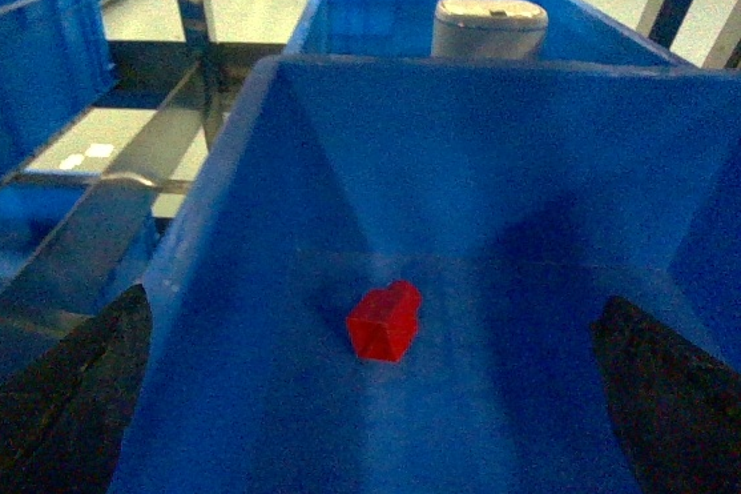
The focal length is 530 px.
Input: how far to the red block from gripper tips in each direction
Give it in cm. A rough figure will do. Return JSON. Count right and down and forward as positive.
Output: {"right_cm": 3, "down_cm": 18, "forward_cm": 18}
